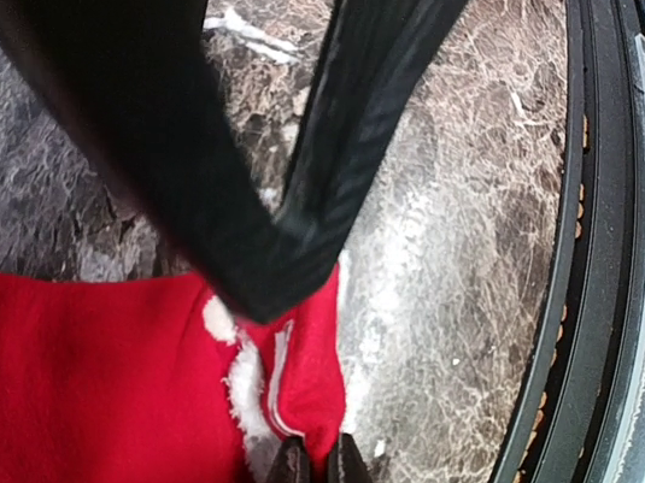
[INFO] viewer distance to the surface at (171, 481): 3.4 inches.
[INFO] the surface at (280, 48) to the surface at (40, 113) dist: 3.2 inches.
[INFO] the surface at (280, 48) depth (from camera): 5.0 inches.
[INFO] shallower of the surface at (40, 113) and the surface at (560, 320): The surface at (40, 113).
